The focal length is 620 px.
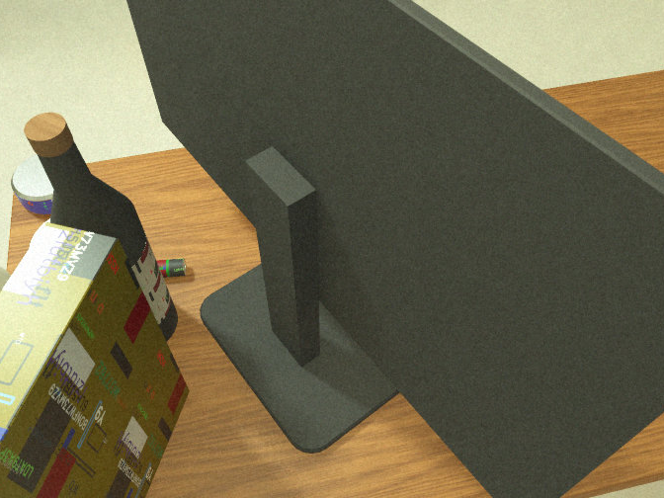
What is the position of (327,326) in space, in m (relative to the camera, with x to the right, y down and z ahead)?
(-0.005, 0.086, 0.687)

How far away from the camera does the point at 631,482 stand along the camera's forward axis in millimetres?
605

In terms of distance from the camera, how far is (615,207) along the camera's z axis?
23.2cm

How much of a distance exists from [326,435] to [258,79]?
1.172 ft

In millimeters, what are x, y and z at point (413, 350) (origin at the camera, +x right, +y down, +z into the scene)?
(60, 74, 457)

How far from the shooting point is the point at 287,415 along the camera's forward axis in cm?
62.8

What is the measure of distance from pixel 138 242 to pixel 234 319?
17.0 centimetres

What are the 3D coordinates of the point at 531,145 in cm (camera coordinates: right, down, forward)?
(8.0, -4.1, 25.0)

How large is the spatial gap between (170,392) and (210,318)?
0.12m

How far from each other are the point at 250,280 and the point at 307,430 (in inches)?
7.49

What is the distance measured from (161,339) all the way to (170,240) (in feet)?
0.80

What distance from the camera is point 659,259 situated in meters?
0.23

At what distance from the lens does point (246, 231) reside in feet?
2.54

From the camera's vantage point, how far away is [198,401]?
64.7 centimetres

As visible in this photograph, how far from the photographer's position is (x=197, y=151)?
2.162 feet

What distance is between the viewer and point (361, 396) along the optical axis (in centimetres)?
64.1

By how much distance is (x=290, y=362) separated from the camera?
0.66m
